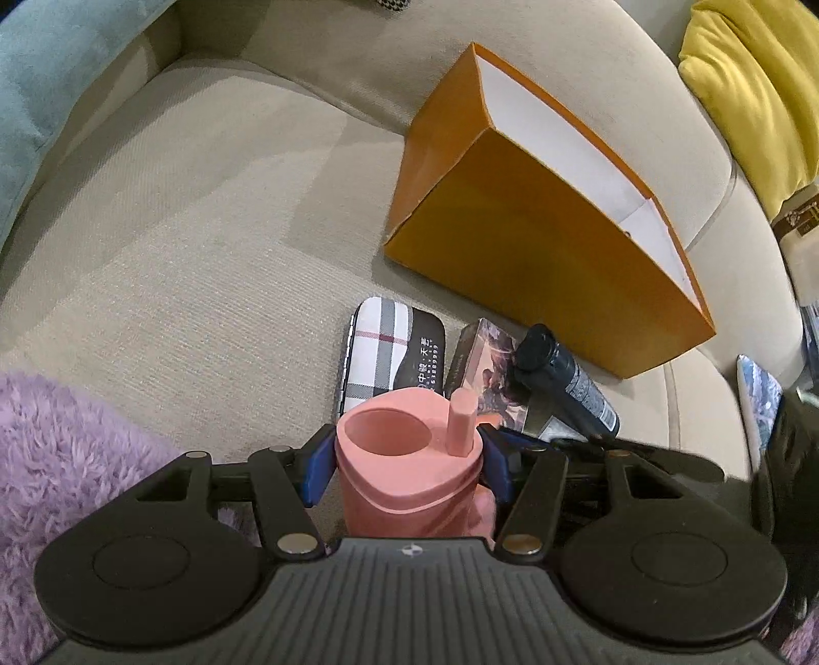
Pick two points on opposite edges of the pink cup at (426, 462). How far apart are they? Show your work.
Actual span ≈ 4.9 cm
Endpoints: (337, 462), (482, 463)
Span in the image = √((482 − 337)² + (463 − 462)²) = 145 px
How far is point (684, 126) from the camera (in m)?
0.33
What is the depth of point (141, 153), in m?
0.19
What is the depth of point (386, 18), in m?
0.25
